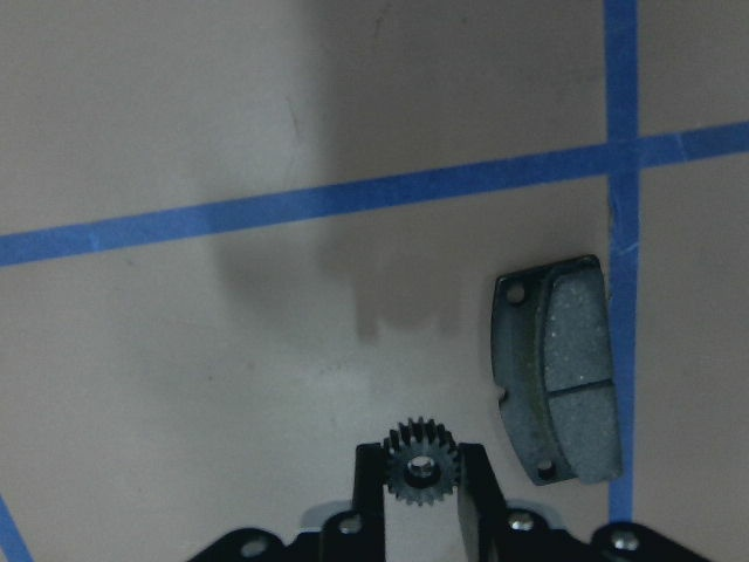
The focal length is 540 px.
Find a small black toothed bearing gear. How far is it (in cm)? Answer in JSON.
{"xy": [423, 450], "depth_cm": 14.7}
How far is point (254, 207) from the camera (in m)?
0.173
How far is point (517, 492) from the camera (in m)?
0.217
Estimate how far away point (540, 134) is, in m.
0.170
